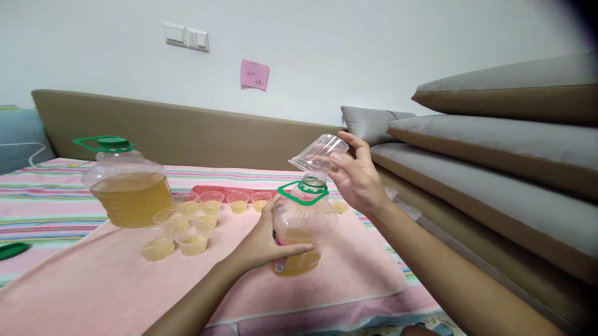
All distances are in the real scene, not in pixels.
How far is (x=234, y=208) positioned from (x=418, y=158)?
2.369 ft

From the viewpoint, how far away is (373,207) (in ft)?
0.644

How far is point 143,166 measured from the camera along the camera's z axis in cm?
34.2

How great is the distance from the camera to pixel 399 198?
2.010 feet

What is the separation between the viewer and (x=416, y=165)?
57.2cm

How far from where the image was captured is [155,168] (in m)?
0.365

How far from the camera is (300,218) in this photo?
244 mm

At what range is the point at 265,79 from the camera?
2.602ft

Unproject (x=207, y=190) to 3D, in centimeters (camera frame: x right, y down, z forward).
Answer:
(-31.8, 10.7, 55.3)

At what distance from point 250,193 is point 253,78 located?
0.775 m

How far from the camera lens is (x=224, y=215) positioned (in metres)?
0.482

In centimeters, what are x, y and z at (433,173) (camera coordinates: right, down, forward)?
(47.6, 1.9, 50.7)

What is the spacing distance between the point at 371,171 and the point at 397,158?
56.3 centimetres

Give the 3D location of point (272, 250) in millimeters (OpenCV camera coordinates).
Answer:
(-32, 171, 237)

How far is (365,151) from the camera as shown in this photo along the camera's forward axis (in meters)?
0.216
